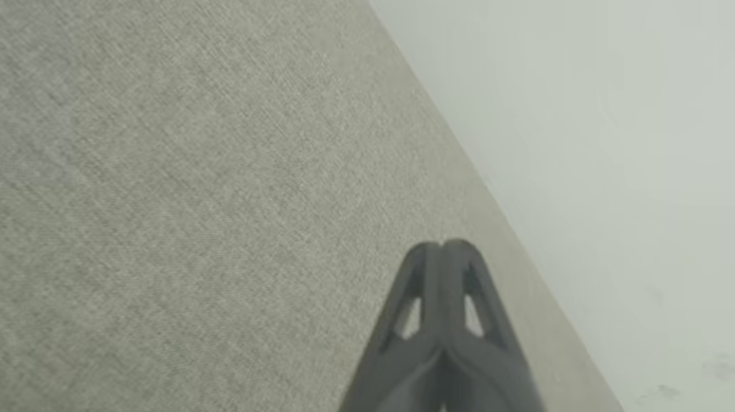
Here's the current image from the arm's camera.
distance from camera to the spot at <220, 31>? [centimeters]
26.3 cm
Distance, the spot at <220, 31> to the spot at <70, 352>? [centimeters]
14.7 cm
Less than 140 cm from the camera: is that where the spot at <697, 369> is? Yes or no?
yes
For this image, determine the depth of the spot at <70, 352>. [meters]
0.169 m
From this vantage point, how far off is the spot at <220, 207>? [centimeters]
22.7 cm
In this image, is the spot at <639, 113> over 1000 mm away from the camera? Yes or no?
no
